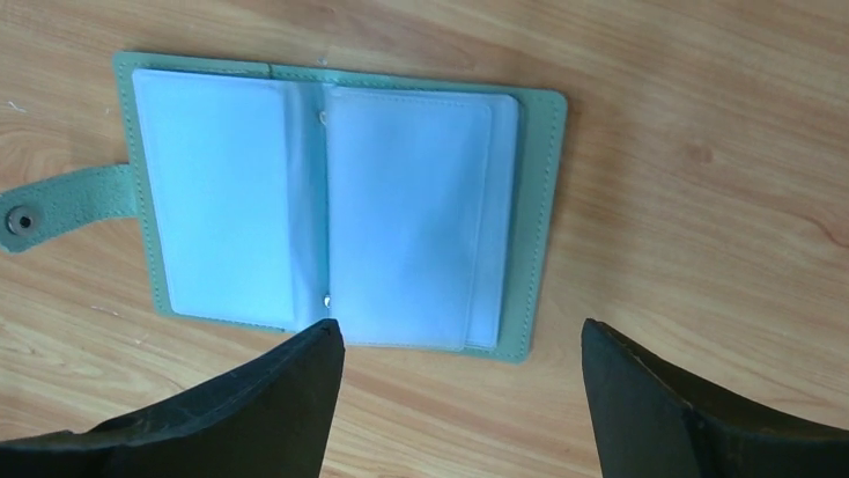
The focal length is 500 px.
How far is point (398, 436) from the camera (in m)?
0.23
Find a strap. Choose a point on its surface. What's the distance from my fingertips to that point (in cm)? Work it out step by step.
Where the fingertips would meet: at (441, 335), depth ≈ 14.9 cm
Strap: at (38, 211), depth ≈ 17.2 cm
Forward = object depth - fingertip depth = 17.2 - 14.9 = 2.3 cm
Right of the fingertips ≈ -14.2 cm
Down from the fingertips ≈ -4.0 cm
Total distance = √(forward² + right² + down²) = √(2.3² + (-14.2)² + (-4.0)²) = 14.9 cm
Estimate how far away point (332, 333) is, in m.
0.14
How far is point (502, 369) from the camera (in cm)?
20.9
